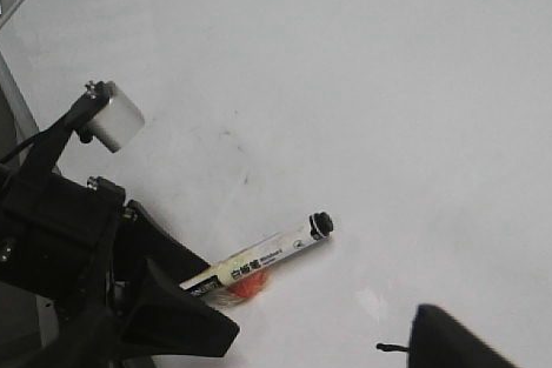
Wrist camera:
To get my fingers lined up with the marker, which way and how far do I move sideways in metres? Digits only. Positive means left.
-0.010
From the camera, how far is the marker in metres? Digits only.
0.352
